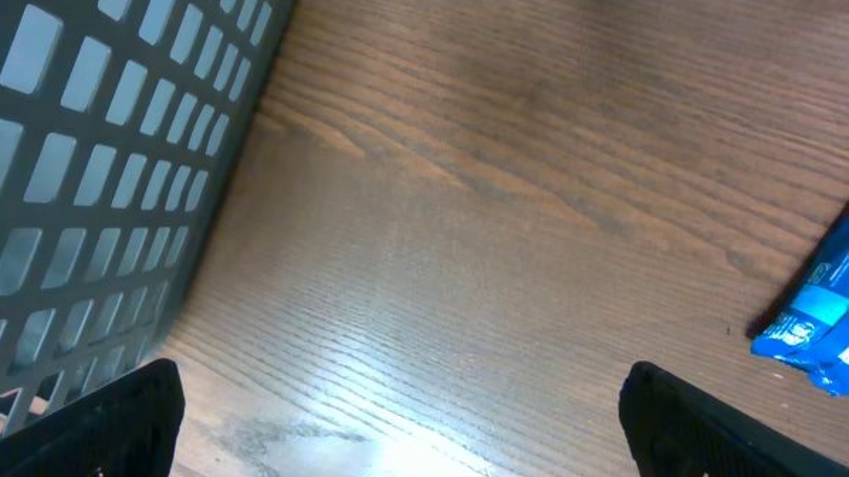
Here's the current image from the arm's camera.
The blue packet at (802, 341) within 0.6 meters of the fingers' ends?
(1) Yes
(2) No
1
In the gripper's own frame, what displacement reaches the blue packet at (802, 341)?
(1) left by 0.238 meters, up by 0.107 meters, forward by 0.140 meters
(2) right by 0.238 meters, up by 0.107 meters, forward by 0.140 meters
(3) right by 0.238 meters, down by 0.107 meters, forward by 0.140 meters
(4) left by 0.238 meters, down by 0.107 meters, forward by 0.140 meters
3
